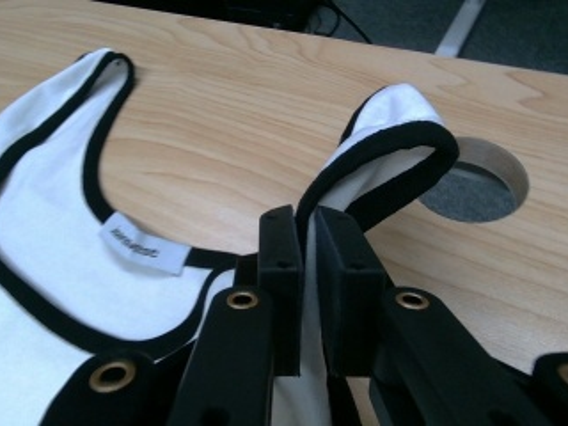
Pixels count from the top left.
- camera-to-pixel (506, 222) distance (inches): 6.3
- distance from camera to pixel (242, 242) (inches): 6.7
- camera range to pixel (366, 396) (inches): 4.2
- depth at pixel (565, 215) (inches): 6.2
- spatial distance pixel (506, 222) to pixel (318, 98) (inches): 4.6
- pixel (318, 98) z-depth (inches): 8.7
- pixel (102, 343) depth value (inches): 5.8
